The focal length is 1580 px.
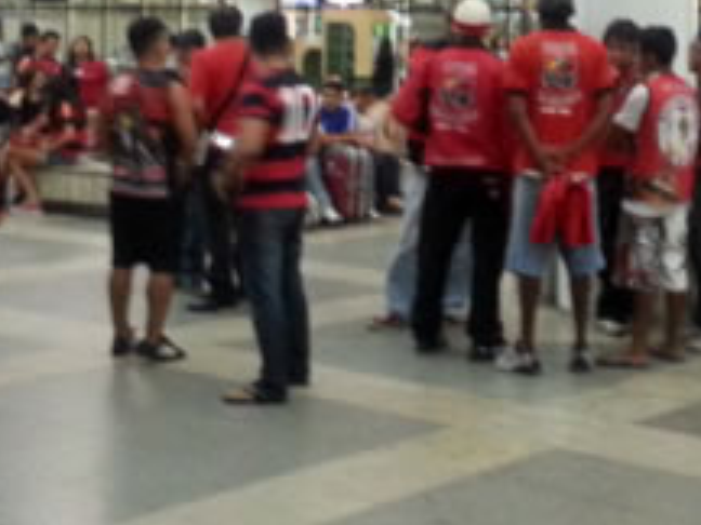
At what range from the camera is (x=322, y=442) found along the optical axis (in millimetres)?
6140

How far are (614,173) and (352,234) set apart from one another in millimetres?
5002

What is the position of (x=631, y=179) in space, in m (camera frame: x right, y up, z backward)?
(1.35, 0.40, -7.51)

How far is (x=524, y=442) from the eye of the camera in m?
6.12

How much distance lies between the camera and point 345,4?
2606cm

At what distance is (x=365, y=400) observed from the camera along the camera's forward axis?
6850mm

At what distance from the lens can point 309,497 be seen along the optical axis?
17.8 ft

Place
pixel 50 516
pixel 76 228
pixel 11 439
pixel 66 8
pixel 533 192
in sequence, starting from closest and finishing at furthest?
pixel 50 516 < pixel 11 439 < pixel 533 192 < pixel 76 228 < pixel 66 8

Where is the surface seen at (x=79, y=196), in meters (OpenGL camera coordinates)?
(-2.30, 0.58, -13.75)

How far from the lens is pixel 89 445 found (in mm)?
6149

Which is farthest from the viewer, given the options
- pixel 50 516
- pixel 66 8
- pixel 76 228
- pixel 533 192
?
pixel 66 8

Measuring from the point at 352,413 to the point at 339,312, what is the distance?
2460mm

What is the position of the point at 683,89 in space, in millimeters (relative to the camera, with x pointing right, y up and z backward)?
(1592, 831, -7415)

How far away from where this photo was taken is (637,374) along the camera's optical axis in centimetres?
738

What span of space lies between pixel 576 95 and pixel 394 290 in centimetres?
178

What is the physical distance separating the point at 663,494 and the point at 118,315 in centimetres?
329

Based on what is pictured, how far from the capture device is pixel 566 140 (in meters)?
7.35

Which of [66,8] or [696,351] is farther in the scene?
[66,8]

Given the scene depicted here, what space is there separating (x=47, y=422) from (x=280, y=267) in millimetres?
1136

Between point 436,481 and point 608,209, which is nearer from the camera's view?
point 436,481

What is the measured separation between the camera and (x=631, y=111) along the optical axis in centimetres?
734

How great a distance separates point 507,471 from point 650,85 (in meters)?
2.47

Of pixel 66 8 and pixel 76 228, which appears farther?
pixel 66 8
